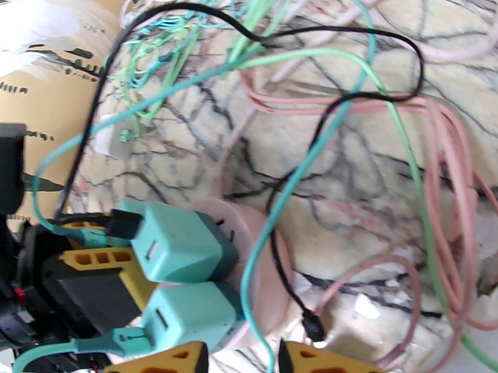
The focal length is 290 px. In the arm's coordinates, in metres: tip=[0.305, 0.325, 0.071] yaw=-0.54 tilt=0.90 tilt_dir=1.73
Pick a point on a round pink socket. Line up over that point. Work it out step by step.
Round pink socket: at (270, 299)
Spot straight below the gripper: (333, 294)
Gap right in the picture: about -0.029 m
Gap up in the picture: about -0.001 m
Picture right, in the arm's axes = (cos(yaw), sin(yaw)) = (cos(-0.54), sin(-0.54)) = (0.858, -0.514)
Picture up, in the arm's axes = (-sin(yaw), cos(yaw)) = (0.514, 0.858)
Move = gap right * picture right + gap up * picture up = -0.029 * (0.858, -0.514) + (-0.001) * (0.514, 0.858) = (-0.025, 0.014) m
New position = tip + move = (0.305, 0.325) + (-0.025, 0.014) = (0.280, 0.339) m
Distance to move = sqrt((-0.025)^2 + 0.014^2) = 0.029 m
Lined up already (within 0.02 m)? 0.029 >= 0.02, so no
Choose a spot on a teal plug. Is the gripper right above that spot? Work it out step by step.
Teal plug: at (179, 245)
Spot straight below the gripper: (333, 294)
Gap right in the picture: about -0.045 m
Gap up in the picture: about 0.030 m
Picture right, in the arm's axes = (cos(yaw), sin(yaw)) = (cos(-0.54), sin(-0.54)) = (0.858, -0.514)
Picture up, in the arm's axes = (-sin(yaw), cos(yaw)) = (0.514, 0.858)
Move = gap right * picture right + gap up * picture up = -0.045 * (0.858, -0.514) + 0.030 * (0.514, 0.858) = (-0.023, 0.049) m
New position = tip + move = (0.305, 0.325) + (-0.023, 0.049) = (0.282, 0.374) m
Distance to move = sqrt((-0.023)^2 + 0.049^2) = 0.054 m
Lined up (within 0.02 m)? 0.054 >= 0.02, so no
